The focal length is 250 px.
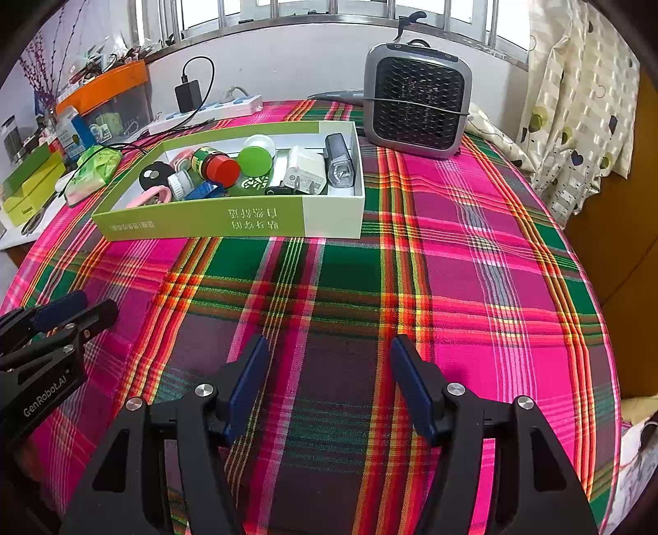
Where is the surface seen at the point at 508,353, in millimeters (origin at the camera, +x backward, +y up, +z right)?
(-116, -46, 106)

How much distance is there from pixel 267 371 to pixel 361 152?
0.240m

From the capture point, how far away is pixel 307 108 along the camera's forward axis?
0.388m

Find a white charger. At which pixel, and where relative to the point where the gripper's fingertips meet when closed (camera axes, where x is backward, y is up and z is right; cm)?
(304,173), offset (-5.4, 11.4, -1.9)

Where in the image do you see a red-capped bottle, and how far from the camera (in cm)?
[216, 164], 18.9 cm

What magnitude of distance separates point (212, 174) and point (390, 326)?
18.7 cm

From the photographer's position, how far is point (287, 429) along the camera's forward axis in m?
0.099

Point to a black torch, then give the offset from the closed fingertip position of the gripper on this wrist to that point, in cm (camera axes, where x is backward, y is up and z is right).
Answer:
(339, 164), offset (-5.7, 12.4, 0.8)

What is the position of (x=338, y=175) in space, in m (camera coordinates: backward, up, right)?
(-0.193, 0.080, 0.009)

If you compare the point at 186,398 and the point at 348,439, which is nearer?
the point at 186,398

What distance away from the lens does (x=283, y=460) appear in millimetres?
89

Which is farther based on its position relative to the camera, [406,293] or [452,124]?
[452,124]

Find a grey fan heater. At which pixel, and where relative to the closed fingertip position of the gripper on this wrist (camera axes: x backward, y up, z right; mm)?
[415,98], offset (-73, 218, 90)

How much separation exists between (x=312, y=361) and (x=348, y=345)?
20 mm

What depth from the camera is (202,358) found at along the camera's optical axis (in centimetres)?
11.8

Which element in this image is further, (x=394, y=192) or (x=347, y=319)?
(x=394, y=192)

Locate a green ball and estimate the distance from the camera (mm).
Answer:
(255, 161), 207 mm

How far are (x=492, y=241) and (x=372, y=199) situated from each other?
106mm

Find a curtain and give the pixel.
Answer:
(576, 103)

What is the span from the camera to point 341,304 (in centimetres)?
13.9

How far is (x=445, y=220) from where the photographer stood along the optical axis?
0.185 metres

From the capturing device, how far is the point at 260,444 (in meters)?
0.093

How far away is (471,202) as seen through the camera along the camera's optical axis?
0.671ft
